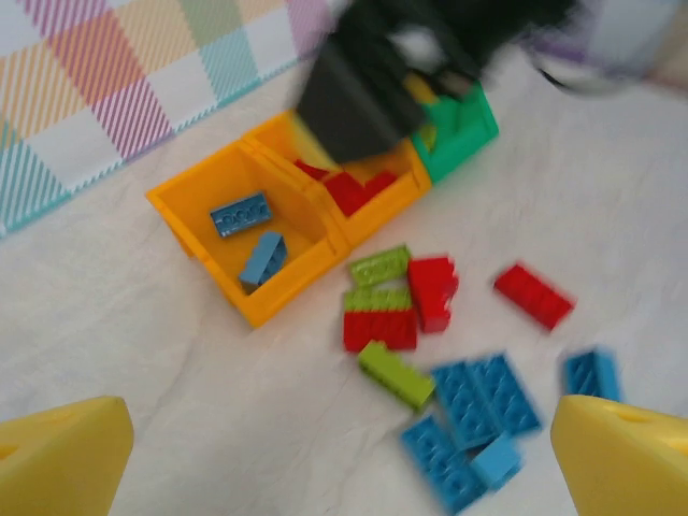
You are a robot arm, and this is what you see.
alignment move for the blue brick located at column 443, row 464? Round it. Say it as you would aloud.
Right: seven centimetres, then down: nineteen centimetres
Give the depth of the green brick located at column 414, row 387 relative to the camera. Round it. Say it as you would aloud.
Thirty-three centimetres
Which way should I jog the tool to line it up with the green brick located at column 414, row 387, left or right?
Right
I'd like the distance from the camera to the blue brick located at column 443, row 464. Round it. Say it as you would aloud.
Thirty centimetres
